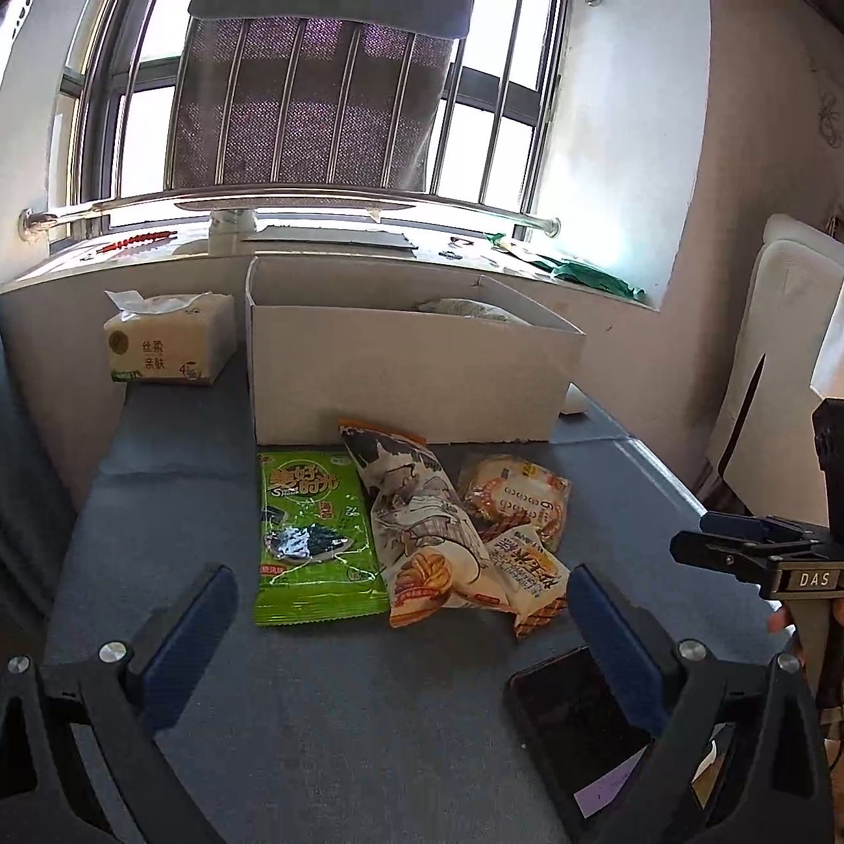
narrower than 30 mm, the green seaweed pack? (yes/no) No
Which is further into the scene, the white cardboard box at x=339, y=341 or the green seaweed pack? The white cardboard box
The green seaweed pack at x=321, y=572 to the white cardboard box at x=339, y=341, how far in mm? 160 mm
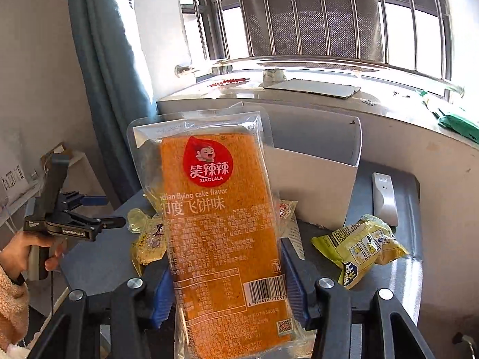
narrower than 100 mm, the orange flying-cake packet? (yes/no) Yes
Which is further into the scene, the orange flying-cake packet or the white remote? The white remote
The white remote at x=385, y=210 to the orange flying-cake packet at x=218, y=215, how far in mm? 310 mm
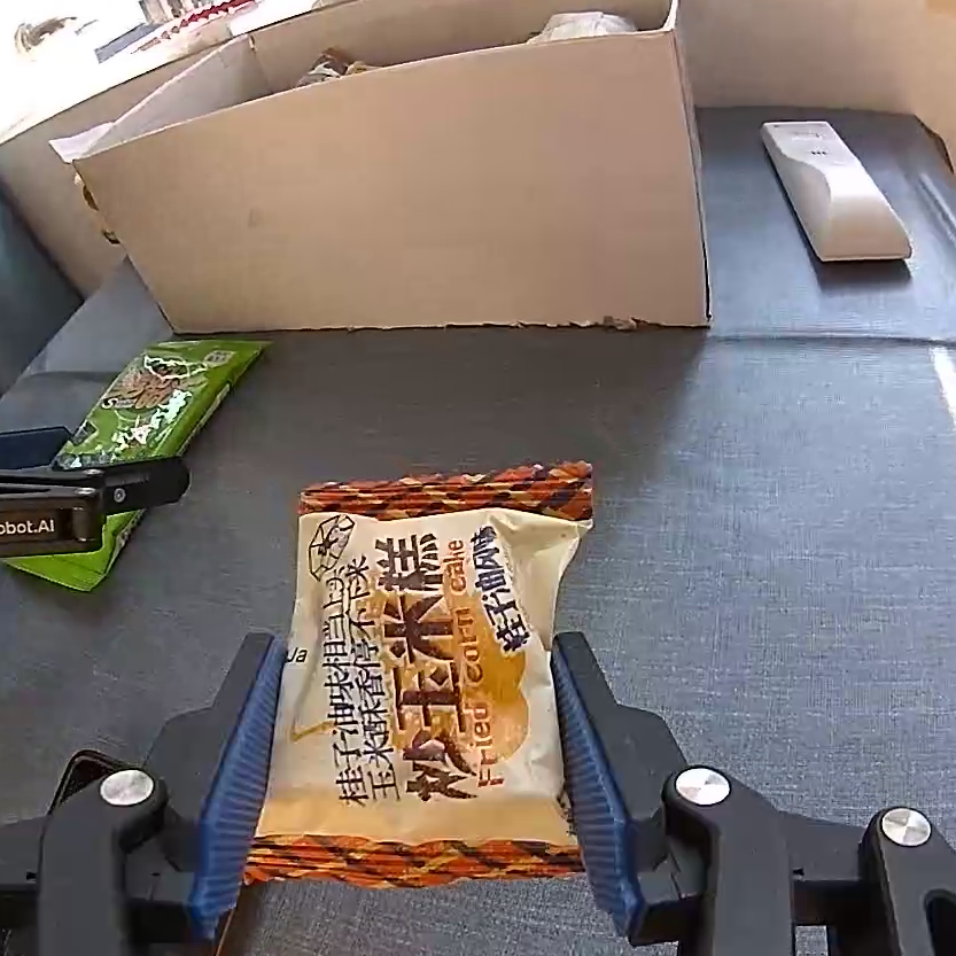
Which is further into the scene, the white remote or the rice cake packet at x=418, y=732? The white remote
The rice cake packet at x=418, y=732 to the white remote at x=838, y=204, how far in mm? 280 mm
